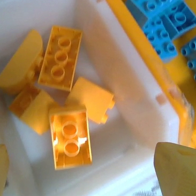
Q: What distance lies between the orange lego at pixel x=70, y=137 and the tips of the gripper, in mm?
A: 82 millimetres
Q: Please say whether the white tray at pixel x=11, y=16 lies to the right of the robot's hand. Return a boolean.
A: false
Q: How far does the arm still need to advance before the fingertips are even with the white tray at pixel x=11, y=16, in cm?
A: 11.3 centimetres
